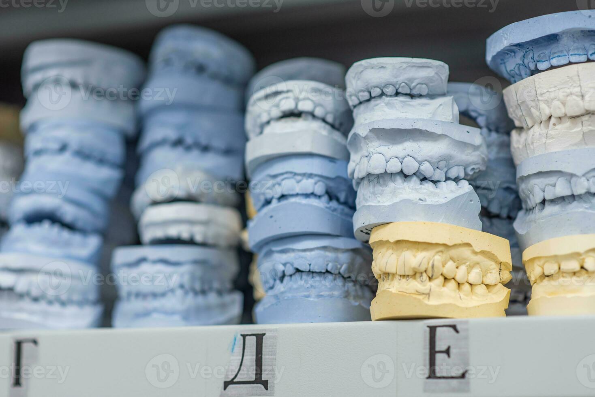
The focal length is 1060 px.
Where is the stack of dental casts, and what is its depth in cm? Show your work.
Pixel: (188, 184)
Opposite edges: (174, 324), (200, 27)
Apparent span = sqrt((200 - 174)^2 + (324 - 27)^2) = 298 px
Actual span ≈ 16.5 cm
Distance = focal length * actual span / apparent span = 1060 * 16.5 / 298 = 58.7 cm
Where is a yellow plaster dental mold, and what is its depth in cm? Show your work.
Pixel: (438, 272)
Opposite edges: (372, 267), (510, 276)
Apparent span = sqrt((510 - 372)^2 + (276 - 267)^2) = 138 px
Actual span ≈ 6.1 cm
Distance = focal length * actual span / apparent span = 1060 * 6.1 / 138 = 46.9 cm
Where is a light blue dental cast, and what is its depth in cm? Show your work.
Pixel: (175, 286)
Opposite edges: (118, 284), (240, 293)
Apparent span = sqrt((240 - 118)^2 + (293 - 284)^2) = 122 px
Actual span ≈ 6.5 cm
Distance = focal length * actual span / apparent span = 1060 * 6.5 / 122 = 56.5 cm
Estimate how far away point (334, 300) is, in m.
0.502
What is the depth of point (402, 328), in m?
0.458
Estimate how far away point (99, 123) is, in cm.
60.5
